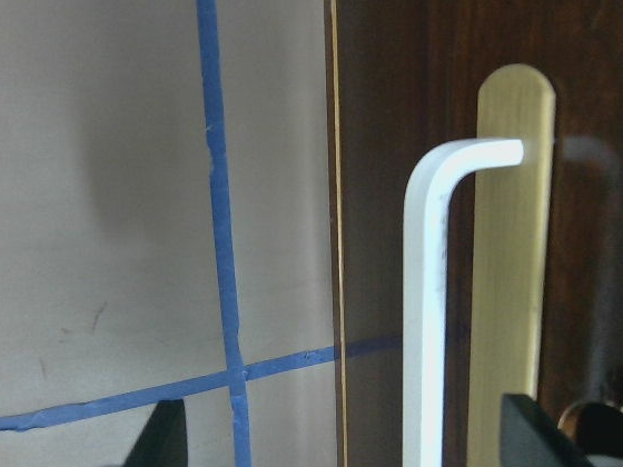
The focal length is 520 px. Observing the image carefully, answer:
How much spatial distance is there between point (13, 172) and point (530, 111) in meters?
0.227

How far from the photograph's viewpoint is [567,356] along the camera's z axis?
0.144 meters

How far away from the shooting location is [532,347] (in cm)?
15.3

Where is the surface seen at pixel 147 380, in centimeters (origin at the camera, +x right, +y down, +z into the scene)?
(-9.2, 8.3, 29.0)

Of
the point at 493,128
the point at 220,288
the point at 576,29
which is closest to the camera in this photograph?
the point at 576,29

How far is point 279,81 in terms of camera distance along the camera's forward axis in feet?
0.917

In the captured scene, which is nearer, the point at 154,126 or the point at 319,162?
the point at 154,126

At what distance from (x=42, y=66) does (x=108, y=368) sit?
0.522ft

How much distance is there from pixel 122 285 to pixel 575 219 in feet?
0.724

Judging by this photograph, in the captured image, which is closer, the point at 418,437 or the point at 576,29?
the point at 576,29

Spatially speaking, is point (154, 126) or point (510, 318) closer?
point (510, 318)

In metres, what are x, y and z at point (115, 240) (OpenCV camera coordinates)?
(-0.103, 0.004, 0.267)

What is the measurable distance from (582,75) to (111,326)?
0.806 ft

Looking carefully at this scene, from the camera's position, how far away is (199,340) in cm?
29.5

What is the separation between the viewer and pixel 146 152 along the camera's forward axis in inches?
10.37

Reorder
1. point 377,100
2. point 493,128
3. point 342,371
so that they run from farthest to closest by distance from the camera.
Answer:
point 342,371, point 377,100, point 493,128

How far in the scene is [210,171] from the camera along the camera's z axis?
0.908 ft

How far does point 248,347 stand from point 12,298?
12.9 centimetres

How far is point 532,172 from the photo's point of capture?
5.68 inches

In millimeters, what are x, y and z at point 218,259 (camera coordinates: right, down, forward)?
(-52, 15, 289)

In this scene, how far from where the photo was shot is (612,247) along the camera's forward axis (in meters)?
0.128

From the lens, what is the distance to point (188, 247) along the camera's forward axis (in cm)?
28.2

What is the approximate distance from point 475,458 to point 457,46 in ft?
0.465
